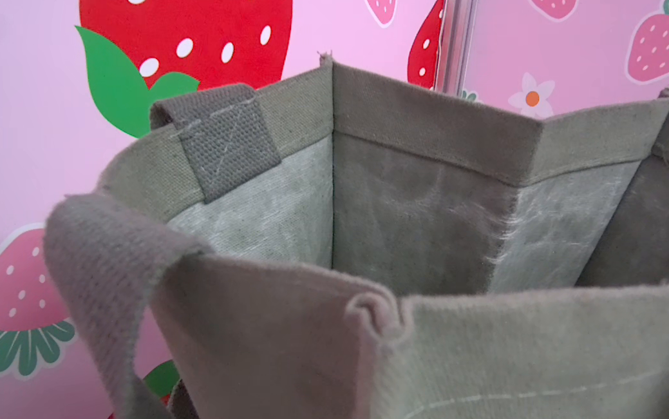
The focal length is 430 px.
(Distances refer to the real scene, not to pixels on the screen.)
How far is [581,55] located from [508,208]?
451 millimetres

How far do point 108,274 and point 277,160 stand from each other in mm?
113

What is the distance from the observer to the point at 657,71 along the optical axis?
0.488 meters

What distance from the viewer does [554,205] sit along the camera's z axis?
20.0 centimetres

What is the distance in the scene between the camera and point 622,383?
0.089 meters

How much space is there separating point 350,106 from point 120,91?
17.5 centimetres

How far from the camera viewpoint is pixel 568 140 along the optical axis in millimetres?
188

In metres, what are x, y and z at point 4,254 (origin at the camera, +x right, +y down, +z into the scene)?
(-0.194, 0.027, 0.279)

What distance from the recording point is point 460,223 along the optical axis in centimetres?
20.6

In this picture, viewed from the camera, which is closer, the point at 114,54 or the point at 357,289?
the point at 357,289

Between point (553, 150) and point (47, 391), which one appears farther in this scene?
point (47, 391)

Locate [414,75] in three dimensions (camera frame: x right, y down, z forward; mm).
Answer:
(110, -164, 589)

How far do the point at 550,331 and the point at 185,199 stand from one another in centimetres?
12.3

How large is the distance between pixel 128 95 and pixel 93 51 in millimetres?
30

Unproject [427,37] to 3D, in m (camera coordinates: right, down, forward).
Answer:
(0.126, -0.208, 0.586)

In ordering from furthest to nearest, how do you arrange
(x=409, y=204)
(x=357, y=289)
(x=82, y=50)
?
(x=82, y=50) > (x=409, y=204) > (x=357, y=289)

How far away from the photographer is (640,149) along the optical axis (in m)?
0.204

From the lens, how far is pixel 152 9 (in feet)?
1.023

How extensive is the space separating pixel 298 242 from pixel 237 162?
5.6cm

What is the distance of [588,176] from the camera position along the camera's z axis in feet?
0.657

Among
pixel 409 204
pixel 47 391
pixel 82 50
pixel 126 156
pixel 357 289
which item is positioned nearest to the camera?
pixel 357 289

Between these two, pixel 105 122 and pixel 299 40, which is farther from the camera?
pixel 299 40

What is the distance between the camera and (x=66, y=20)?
276 mm
